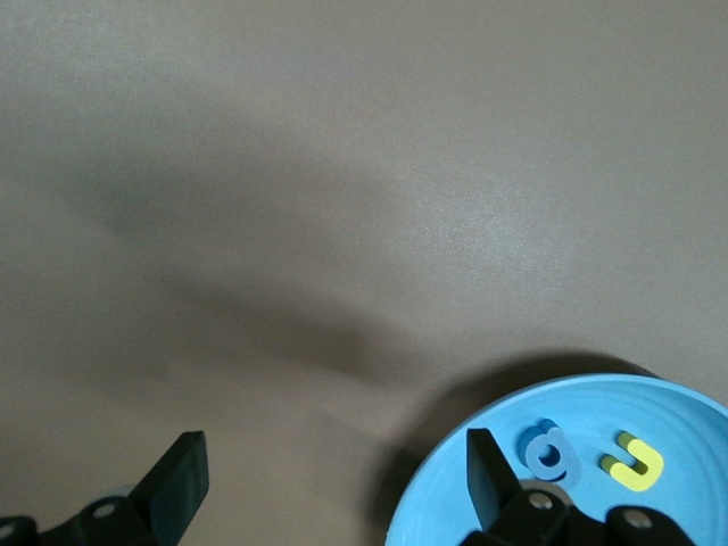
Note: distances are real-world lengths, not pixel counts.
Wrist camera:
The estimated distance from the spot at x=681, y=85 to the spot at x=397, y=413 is 0.20 meters.
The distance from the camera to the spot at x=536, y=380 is 0.22 meters.
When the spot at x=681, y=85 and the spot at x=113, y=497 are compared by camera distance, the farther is the spot at x=681, y=85.
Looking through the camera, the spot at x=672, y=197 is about 0.20 meters away.
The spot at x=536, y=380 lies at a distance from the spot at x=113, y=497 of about 0.18 meters.
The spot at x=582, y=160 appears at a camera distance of 0.20 meters.
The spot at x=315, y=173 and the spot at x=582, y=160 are 0.12 meters apart.
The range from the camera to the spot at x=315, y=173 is 0.20 meters.
